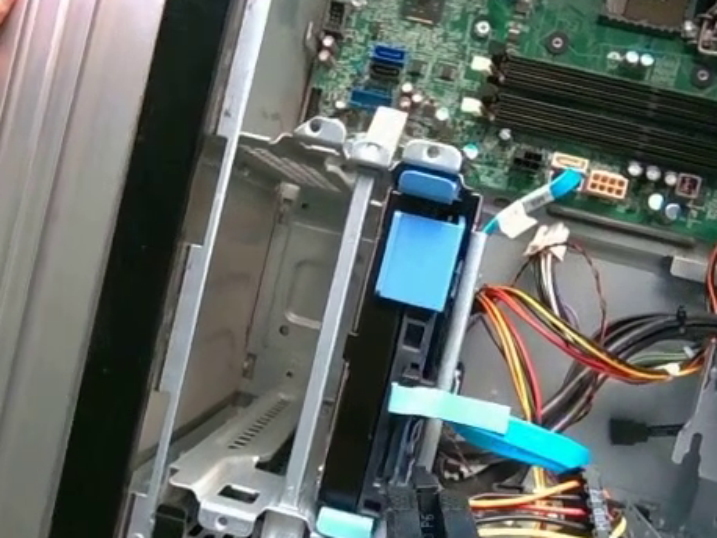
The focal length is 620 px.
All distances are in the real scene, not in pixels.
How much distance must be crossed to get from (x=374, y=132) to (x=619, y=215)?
0.139 metres

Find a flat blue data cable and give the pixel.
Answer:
(508, 438)

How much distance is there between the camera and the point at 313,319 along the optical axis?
344 millimetres

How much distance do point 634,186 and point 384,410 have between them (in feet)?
0.648

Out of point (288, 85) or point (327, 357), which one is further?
point (288, 85)

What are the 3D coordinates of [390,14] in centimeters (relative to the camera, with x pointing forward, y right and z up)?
(32.3, 1.7, 13.2)

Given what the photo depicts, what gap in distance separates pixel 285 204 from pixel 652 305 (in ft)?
0.674

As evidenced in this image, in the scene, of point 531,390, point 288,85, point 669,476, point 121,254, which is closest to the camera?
point 121,254

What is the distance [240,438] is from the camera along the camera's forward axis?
0.822 ft

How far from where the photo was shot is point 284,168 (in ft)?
0.882

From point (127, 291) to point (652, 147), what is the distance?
0.838 feet

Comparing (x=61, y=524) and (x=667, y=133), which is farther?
(x=667, y=133)

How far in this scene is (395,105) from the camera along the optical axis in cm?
32.1

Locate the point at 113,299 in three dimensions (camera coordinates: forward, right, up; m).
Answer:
(0.177, -0.069, -0.009)

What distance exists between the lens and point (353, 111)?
323mm

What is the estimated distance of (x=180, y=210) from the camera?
175 mm

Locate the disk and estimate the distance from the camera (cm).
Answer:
(370, 349), 18.9 cm

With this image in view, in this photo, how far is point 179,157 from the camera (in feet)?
0.571

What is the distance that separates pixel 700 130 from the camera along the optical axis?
11.83 inches
